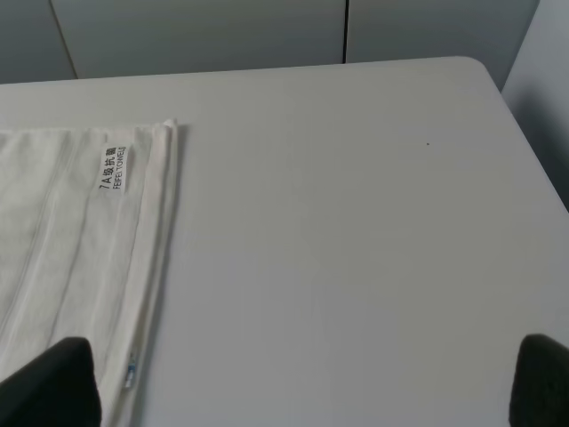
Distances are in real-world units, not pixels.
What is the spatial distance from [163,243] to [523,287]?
0.303m

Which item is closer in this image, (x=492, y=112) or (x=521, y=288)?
(x=521, y=288)

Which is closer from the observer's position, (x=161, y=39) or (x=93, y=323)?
(x=93, y=323)

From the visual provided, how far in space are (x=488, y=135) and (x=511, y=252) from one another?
156 mm

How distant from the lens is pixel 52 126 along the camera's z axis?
0.588m

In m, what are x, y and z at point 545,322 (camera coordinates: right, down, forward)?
(0.200, 0.080, 0.413)

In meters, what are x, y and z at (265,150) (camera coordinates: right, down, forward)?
(-0.018, -0.069, 0.555)

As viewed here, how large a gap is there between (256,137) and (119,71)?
36.6cm

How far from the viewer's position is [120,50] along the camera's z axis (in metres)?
0.801

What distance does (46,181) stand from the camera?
530 millimetres

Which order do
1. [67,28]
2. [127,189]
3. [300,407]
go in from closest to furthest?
[300,407]
[127,189]
[67,28]

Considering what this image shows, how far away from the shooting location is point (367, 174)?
20.78 inches

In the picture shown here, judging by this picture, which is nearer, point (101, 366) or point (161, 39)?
point (101, 366)

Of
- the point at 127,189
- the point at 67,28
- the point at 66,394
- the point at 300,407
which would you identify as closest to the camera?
the point at 66,394

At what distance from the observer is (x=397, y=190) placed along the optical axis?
1.679ft

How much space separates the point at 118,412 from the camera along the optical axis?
0.370 meters

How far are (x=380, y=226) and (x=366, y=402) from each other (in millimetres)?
164

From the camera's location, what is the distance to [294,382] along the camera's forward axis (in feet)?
1.264

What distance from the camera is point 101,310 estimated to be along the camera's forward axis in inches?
16.81

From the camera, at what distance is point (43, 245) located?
474 mm

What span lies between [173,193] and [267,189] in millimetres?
90

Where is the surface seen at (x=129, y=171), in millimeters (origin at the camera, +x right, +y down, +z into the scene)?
(-153, -46, 537)

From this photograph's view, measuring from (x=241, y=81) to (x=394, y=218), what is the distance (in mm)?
270
